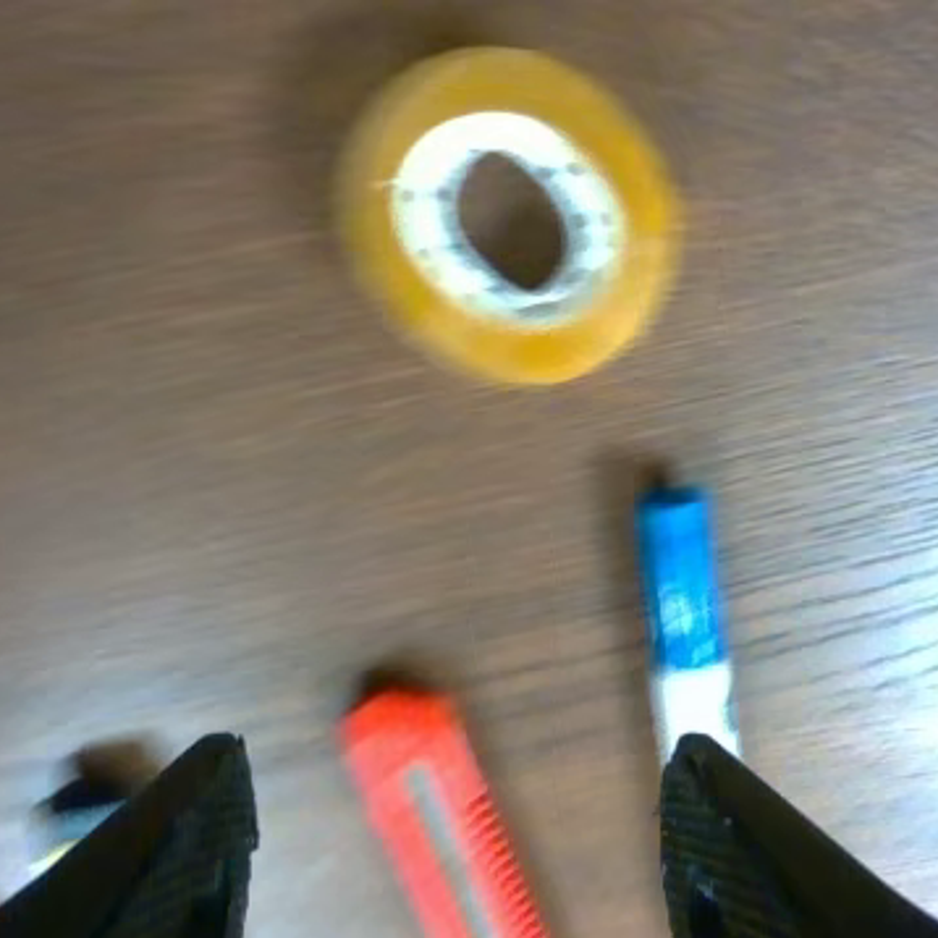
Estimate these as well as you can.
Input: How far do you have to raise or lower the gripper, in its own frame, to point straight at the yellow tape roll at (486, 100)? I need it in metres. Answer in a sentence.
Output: The up/down move of the end effector in its own frame that lines it up with the yellow tape roll at (486, 100) is 0.066 metres up.
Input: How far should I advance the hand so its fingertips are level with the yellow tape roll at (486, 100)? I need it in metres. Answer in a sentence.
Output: Depth-wise, along the approach, the yellow tape roll at (486, 100) lies in front of the fingers by 0.082 metres.
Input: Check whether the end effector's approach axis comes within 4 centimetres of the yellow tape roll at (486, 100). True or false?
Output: False.
